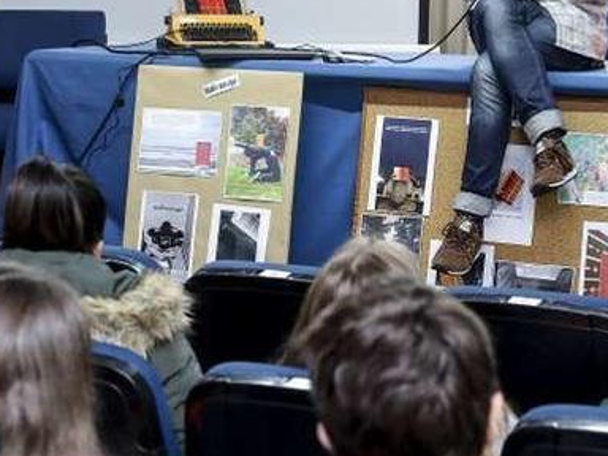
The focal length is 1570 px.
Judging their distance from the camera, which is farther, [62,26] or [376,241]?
[62,26]

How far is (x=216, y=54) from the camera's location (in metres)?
4.71

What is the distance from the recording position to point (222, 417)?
7.24 feet

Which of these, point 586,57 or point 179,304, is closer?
point 179,304

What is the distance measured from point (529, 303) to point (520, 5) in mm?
1790

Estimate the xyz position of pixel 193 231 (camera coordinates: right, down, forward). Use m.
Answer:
(-0.34, 0.01, 4.80)

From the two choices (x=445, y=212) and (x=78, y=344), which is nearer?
(x=78, y=344)

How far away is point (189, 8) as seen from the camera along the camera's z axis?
16.3ft

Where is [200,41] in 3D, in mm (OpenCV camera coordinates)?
(-321, -577, 4829)

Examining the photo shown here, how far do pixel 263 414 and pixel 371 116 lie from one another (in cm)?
251

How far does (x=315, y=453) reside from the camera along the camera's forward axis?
87.7 inches

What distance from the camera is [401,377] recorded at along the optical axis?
1385mm

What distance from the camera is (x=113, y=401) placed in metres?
2.24

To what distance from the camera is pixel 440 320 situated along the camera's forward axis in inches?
55.9

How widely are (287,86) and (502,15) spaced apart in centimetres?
70

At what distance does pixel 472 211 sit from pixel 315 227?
607 mm

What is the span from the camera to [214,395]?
7.15 ft

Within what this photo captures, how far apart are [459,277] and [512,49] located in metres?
0.67

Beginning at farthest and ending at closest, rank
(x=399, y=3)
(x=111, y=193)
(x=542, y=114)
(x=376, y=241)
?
(x=399, y=3), (x=111, y=193), (x=542, y=114), (x=376, y=241)

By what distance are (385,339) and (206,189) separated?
3.40 metres

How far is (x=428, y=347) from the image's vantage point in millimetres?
1401

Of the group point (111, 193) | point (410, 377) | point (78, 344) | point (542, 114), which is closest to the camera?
point (410, 377)

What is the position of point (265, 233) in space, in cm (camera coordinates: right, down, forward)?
(-12, 2, 469)
